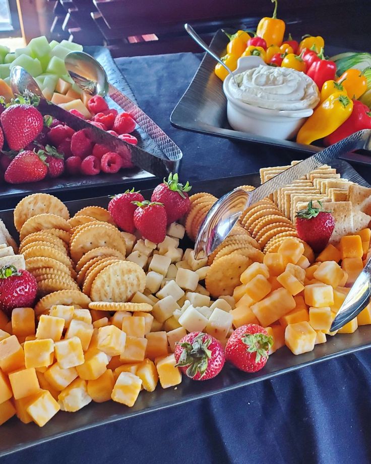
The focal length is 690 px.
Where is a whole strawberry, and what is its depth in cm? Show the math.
Pixel: (315, 226)
Endpoints: (309, 201), (320, 251)
Size in pixels = √((320 − 309)² + (251 − 201)²) = 51 px
Physical size ≈ 4.4 cm
Distance from the camera = focal length × physical size / size in pixels = 690 × 4.4 / 51 = 59.5 cm
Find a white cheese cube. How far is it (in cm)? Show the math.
Pixel: (219, 324)
Endpoints: (215, 338), (223, 310)
Size in pixels = √((223 − 215)² + (338 − 310)²) = 29 px
Physical size ≈ 2.2 cm
Distance from the camera = focal length × physical size / size in pixels = 690 × 2.2 / 29 = 52.3 cm
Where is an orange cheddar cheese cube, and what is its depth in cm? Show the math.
Pixel: (126, 389)
Endpoints: (122, 403), (132, 373)
Size in pixels = √((132 − 122)² + (403 − 373)²) = 32 px
Physical size ≈ 2.2 cm
Distance from the camera = focal length × physical size / size in pixels = 690 × 2.2 / 32 = 47.4 cm
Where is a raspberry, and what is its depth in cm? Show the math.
Pixel: (80, 144)
Endpoints: (79, 130), (82, 157)
Size in pixels = √((82 − 79)² + (157 − 130)²) = 27 px
Physical size ≈ 2.8 cm
Distance from the camera = focal length × physical size / size in pixels = 690 × 2.8 / 27 = 71.6 cm
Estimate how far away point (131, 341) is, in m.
0.516
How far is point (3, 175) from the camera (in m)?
0.687
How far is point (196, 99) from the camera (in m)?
0.847
